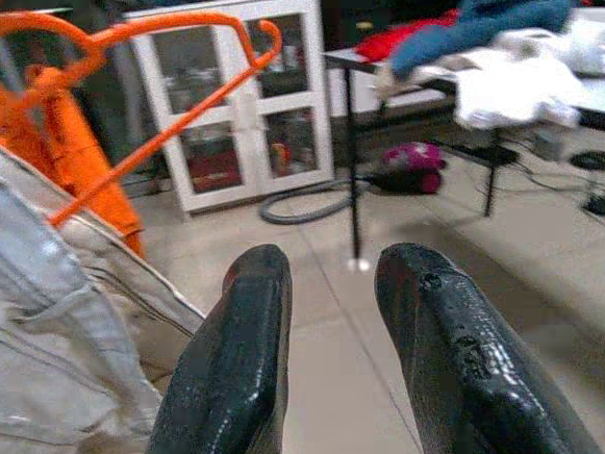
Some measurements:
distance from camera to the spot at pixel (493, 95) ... 56.5 cm.
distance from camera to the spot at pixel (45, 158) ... 88.5 cm.
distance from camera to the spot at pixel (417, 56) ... 75.8 cm.
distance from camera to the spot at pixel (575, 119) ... 51.7 cm.
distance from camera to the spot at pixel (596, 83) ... 58.9 cm.
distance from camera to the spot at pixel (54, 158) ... 88.9 cm.
